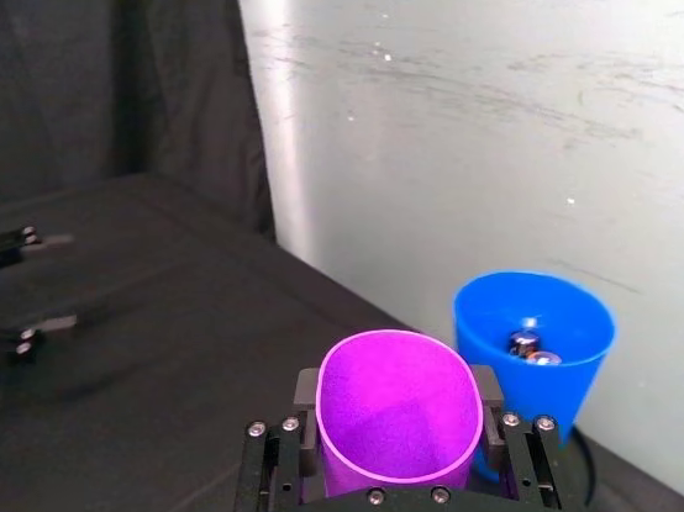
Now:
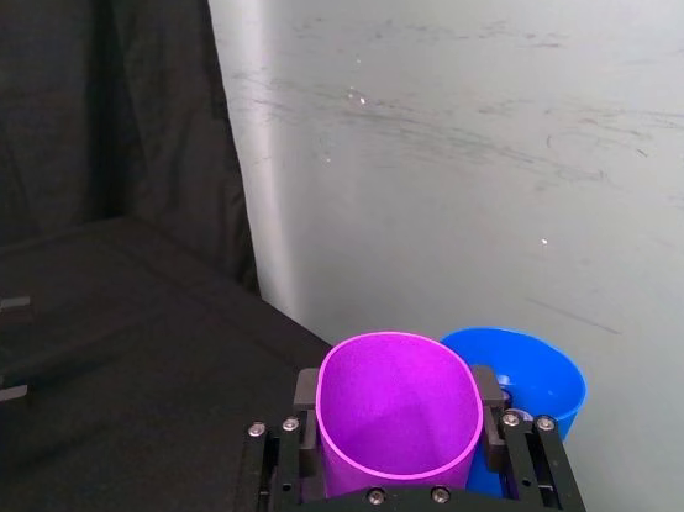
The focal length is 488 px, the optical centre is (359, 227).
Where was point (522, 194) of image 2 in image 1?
[550, 152]
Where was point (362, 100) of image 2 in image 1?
[387, 57]
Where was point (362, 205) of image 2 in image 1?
[384, 165]
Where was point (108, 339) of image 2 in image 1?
[139, 286]
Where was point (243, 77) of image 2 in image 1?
[265, 34]
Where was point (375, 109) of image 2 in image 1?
[401, 66]
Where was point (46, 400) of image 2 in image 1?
[83, 340]
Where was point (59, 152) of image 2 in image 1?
[84, 105]
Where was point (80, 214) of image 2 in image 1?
[105, 168]
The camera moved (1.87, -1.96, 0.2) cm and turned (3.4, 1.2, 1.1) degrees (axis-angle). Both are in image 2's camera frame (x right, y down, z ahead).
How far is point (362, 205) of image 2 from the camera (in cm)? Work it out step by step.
In image 1: (384, 165)
Lens distortion: small
With the camera's turn undone = (384, 165) rotated by (-3.4, -1.2, -1.1) degrees = (373, 194)
Disparity in x = 373 − 362 = 11 px
Pixels from centre = 373 − 359 = 14 px
Depth = (focal length × move right − pixels from centre × move ahead) / disparity = (488 × 1.87 − 14 × 0.2) / 11 = (912.56 − 2.8) / 11 = 909.76 / 11 = 82.7 cm
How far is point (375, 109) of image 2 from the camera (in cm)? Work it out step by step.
In image 1: (401, 66)
Lens distortion: small
With the camera's turn undone = (401, 66) rotated by (-3.4, -1.2, -1.1) degrees = (387, 97)
Disparity in x = 387 − 375 = 12 px
Pixels from centre = 387 − 359 = 28 px
Depth = (focal length × move right − pixels from centre × move ahead) / disparity = (488 × 1.87 − 28 × 0.2) / 12 = (912.56 − 5.6) / 12 = 906.96 / 12 = 75.6 cm
